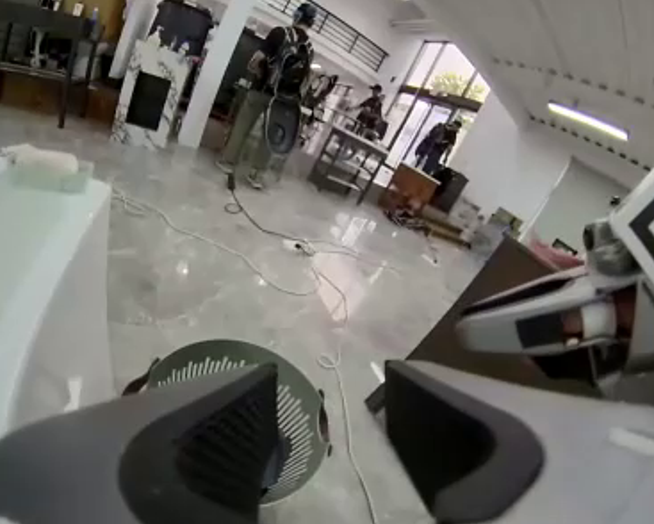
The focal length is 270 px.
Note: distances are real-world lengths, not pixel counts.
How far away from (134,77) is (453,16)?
11.828ft

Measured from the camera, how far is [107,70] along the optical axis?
178.7cm

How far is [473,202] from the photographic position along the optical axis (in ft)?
16.539

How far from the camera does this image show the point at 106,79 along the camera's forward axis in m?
1.793

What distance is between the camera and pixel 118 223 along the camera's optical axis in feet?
3.377

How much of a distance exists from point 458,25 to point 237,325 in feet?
13.521

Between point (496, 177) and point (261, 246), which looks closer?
point (261, 246)

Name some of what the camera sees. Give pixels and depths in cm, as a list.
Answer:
- basket [289,412]: 58.2 cm

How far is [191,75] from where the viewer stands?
80.54 inches

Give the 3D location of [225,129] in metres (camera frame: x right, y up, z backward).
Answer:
(-1.031, 1.330, -2.422)

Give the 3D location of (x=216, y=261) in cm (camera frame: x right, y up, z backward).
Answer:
(-50.7, -0.1, -118.7)

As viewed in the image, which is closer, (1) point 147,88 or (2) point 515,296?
(2) point 515,296

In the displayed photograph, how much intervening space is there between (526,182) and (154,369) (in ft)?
19.400

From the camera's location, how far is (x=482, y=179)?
16.098 ft

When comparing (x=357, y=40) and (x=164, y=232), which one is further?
(x=357, y=40)

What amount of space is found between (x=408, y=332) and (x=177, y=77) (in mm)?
2332

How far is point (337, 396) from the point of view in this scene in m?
0.909

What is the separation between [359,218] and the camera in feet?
9.262
